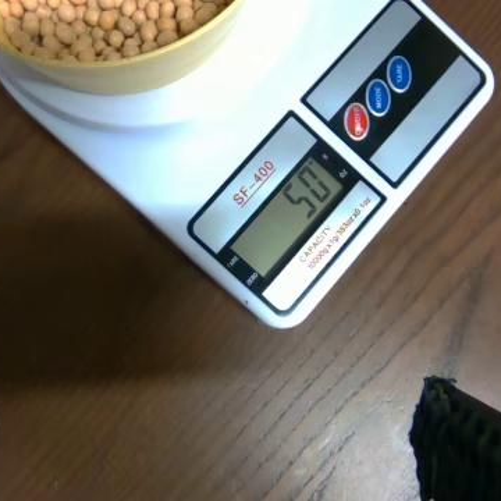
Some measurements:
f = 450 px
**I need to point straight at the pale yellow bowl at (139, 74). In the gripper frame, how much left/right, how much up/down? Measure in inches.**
It's 0.8 in to the left and 2.3 in up in the gripper's frame.

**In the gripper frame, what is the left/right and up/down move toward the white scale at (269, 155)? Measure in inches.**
The alignment correction needed for the white scale at (269, 155) in the tool frame is 1.0 in to the right and 1.0 in up.

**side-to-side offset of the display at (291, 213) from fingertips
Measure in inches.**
From here, 1.3 in to the right.

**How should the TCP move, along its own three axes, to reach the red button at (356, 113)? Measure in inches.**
Measured from the fingertips in the tool frame, the red button at (356, 113) lies 2.5 in to the right, 1.6 in up and 4.9 in forward.

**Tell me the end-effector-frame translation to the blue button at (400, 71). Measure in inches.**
In the gripper frame, the offset from the fingertips to the blue button at (400, 71) is 3.3 in to the right, 2.2 in up and 5.3 in forward.

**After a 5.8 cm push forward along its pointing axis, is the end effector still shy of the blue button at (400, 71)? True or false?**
True.

